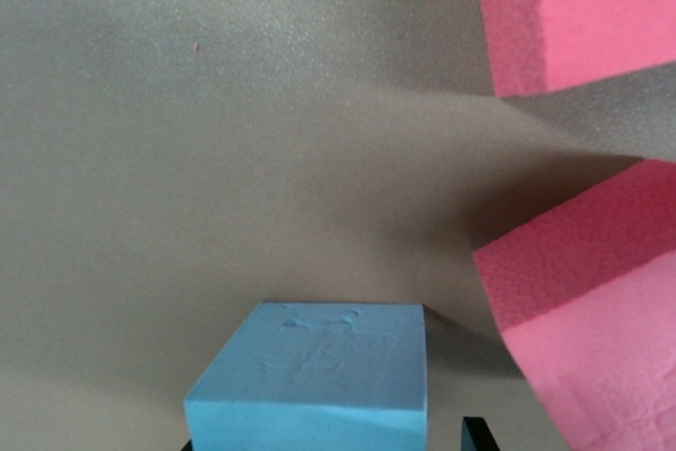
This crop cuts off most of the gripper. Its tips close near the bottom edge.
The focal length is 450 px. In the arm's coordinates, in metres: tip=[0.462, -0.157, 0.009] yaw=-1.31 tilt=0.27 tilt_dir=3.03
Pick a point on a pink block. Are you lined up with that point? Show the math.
Pink block: at (615, 292)
Where the gripper would land: (346, 447)
Gap right in the picture ≈ 0.066 m
Gap up in the picture ≈ 0.079 m
Picture right, in the arm's axes = (cos(yaw), sin(yaw)) = (cos(-1.31), sin(-1.31)) = (0.258, -0.966)
Picture up, in the arm's axes = (-sin(yaw), cos(yaw)) = (0.966, 0.258)
Move = gap right × picture right + gap up × picture up = 0.066 × (0.258, -0.966) + 0.079 × (0.966, 0.258) = (0.093, -0.043) m
New position = tip + move = (0.462, -0.157) + (0.093, -0.043) = (0.555, -0.200) m
Distance to move = √(0.093² + (-0.043)²) = 0.102 m
Lined up (within 0.02 m)? 0.102 ≥ 0.02, so no
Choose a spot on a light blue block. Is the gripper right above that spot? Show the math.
Light blue block: at (307, 412)
Where the gripper would land: (346, 447)
Gap right in the picture ≈ 0.000 m
Gap up in the picture ≈ 0.046 m
Picture right, in the arm's axes = (cos(yaw), sin(yaw)) = (cos(-1.31), sin(-1.31)) = (0.258, -0.966)
Picture up, in the arm's axes = (-sin(yaw), cos(yaw)) = (0.966, 0.258)
Move = gap right × picture right + gap up × picture up = 0.000 × (0.258, -0.966) + 0.046 × (0.966, 0.258) = (0.044, 0.012) m
New position = tip + move = (0.462, -0.157) + (0.044, 0.012) = (0.506, -0.145) m
Distance to move = √(0.044² + 0.012²) = 0.046 m
Lined up (within 0.02 m)? 0.046 ≥ 0.02, so no
